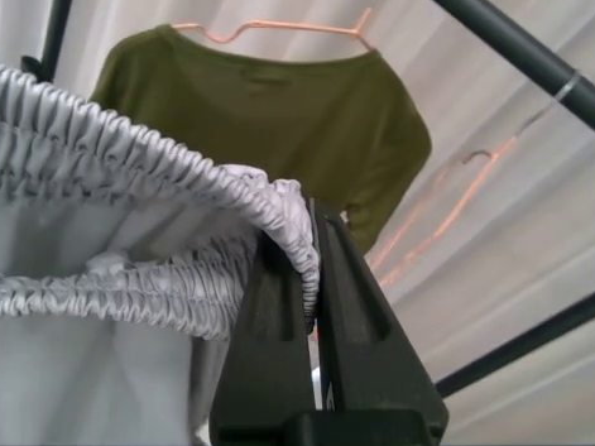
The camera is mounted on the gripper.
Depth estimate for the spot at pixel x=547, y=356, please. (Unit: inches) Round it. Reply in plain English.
The camera sees the spot at pixel x=547, y=356 at a depth of 42 inches.
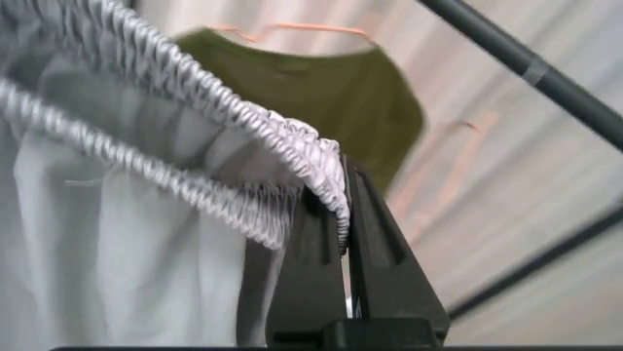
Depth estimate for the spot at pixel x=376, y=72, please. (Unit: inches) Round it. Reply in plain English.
The camera sees the spot at pixel x=376, y=72 at a depth of 17 inches.
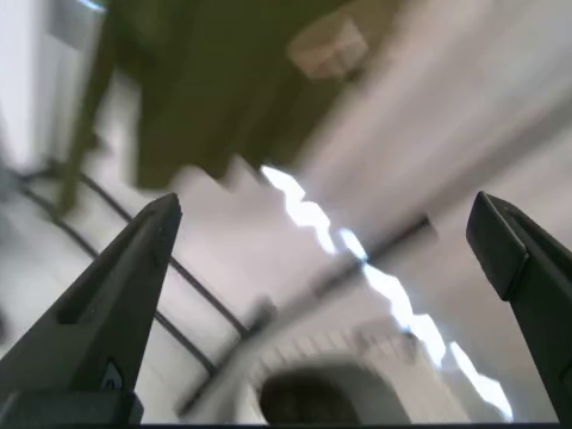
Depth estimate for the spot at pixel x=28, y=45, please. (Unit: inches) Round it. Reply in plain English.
The camera sees the spot at pixel x=28, y=45 at a depth of 49 inches.
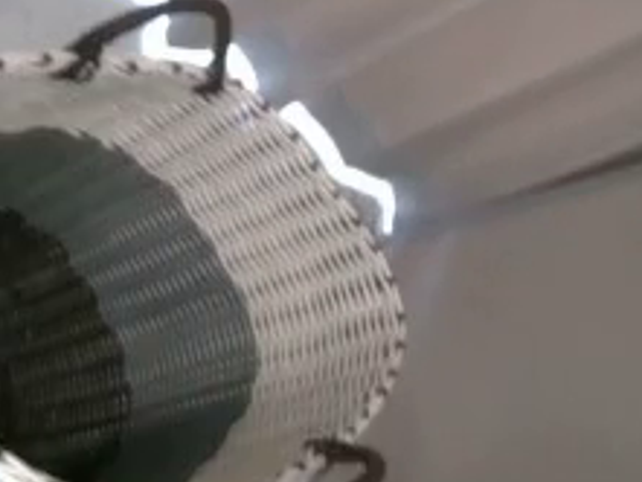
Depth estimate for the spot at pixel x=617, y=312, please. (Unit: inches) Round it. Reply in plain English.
The camera sees the spot at pixel x=617, y=312 at a depth of 49 inches.
